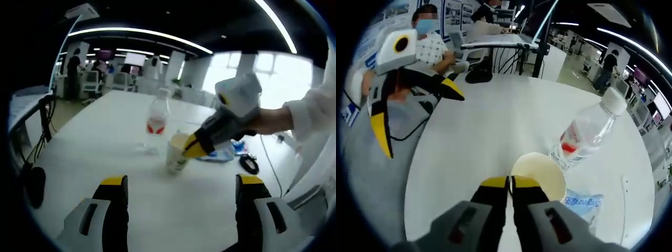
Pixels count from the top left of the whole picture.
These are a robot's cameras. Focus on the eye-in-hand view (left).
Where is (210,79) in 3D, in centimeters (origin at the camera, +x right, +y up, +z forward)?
(125.0, 192.3, 395.1)

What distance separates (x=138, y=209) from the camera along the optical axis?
150mm

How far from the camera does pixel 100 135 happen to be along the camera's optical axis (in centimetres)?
29.6

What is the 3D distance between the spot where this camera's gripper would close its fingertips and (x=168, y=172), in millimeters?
150

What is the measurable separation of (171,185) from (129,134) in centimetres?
22.9

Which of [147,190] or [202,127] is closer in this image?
[147,190]

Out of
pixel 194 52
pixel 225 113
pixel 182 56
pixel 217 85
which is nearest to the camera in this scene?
pixel 217 85

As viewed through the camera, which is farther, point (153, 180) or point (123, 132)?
point (123, 132)

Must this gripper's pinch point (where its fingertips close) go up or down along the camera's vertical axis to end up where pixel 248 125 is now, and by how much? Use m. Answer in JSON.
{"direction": "up", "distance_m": 0.057}

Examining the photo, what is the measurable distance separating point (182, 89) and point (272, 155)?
1484mm

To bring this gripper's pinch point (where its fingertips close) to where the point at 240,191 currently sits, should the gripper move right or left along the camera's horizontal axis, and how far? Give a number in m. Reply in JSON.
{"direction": "right", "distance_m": 0.061}

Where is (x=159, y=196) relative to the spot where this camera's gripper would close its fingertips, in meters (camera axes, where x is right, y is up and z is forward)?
(-0.036, -0.083, 0.066)

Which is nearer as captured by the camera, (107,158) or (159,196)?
(159,196)

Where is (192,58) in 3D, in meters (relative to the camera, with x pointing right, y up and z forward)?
(0.769, 4.014, 5.403)

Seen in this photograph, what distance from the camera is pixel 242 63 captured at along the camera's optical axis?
8.180 feet

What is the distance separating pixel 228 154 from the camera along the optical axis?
1.245ft

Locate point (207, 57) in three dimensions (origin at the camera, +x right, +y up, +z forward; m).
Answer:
(1.290, 3.275, 4.225)

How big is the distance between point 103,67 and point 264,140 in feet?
13.027

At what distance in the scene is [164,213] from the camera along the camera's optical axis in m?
0.158

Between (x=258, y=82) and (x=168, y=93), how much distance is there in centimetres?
19.7

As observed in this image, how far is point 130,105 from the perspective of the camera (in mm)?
614

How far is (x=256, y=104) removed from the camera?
0.151 metres

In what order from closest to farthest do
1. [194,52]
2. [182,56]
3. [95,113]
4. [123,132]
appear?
[123,132], [95,113], [194,52], [182,56]

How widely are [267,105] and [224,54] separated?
2.607 metres

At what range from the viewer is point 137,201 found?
165 mm

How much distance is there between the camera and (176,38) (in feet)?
10.532

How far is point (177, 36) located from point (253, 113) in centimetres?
481.8
